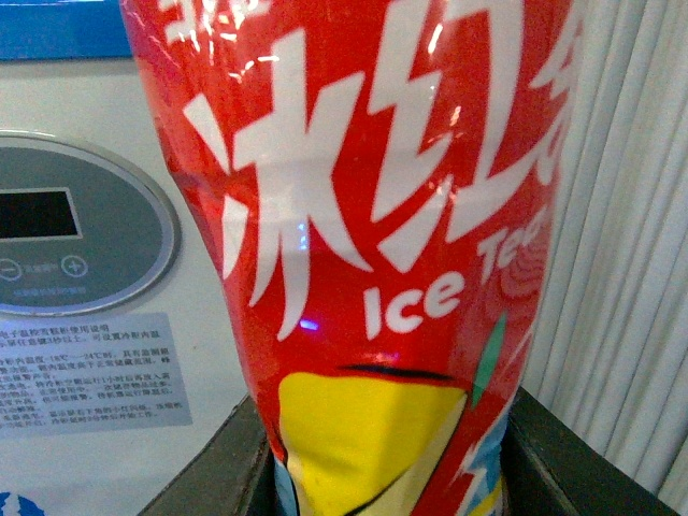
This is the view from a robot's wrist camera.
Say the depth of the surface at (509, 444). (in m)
Close to 0.075 m.
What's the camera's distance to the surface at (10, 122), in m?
Maybe 0.165 m.
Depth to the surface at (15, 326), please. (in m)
Estimated at 0.209 m.
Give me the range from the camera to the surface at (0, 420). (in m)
I'd estimate 0.237 m.
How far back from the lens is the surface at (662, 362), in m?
Roughly 0.454 m.
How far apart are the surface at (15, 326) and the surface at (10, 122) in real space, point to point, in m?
I get 0.102 m.
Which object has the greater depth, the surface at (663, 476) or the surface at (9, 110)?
Looks like the surface at (663, 476).
